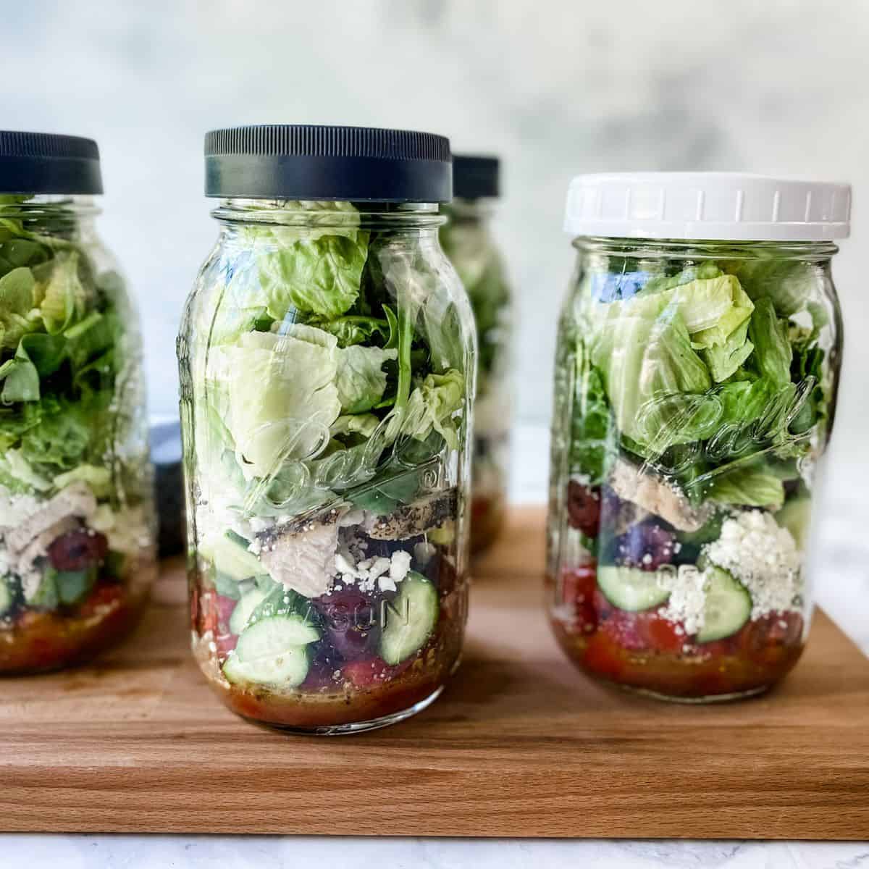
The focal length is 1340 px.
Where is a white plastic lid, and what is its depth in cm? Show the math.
Pixel: (704, 206)
Opposite edges: (569, 203), (848, 211)
Apparent size = √((848 − 569)² + (211 − 203)²) = 279 px
Physical size ≈ 8.6 cm
Distance = focal length × physical size ÷ apparent size = 1340 × 8.6 ÷ 279 = 41.3 cm
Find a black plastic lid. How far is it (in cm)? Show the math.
Pixel: (326, 164)
Opposite edges: (205, 159), (450, 168)
Apparent size = √((450 − 205)² + (168 − 159)²) = 245 px
Physical size ≈ 7.2 cm
Distance = focal length × physical size ÷ apparent size = 1340 × 7.2 ÷ 245 = 39.4 cm
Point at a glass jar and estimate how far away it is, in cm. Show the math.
Pixel: (326, 430)
Opposite edges: (326, 730), (330, 130)
Apparent size = √((330 − 326)² + (730 − 130)²) = 600 px
Physical size ≈ 18.6 cm
Distance = focal length × physical size ÷ apparent size = 1340 × 18.6 ÷ 600 = 41.5 cm
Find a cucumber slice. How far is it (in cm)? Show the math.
Pixel: (409, 618)
Opposite edges: (391, 663), (425, 578)
Apparent size = √((425 − 391)² + (663 − 578)²) = 92 px
Physical size ≈ 2.9 cm
Distance = focal length × physical size ÷ apparent size = 1340 × 2.9 ÷ 92 = 42.2 cm
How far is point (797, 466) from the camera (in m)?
0.444
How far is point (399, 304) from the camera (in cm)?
41.1
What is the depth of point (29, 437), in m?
0.446
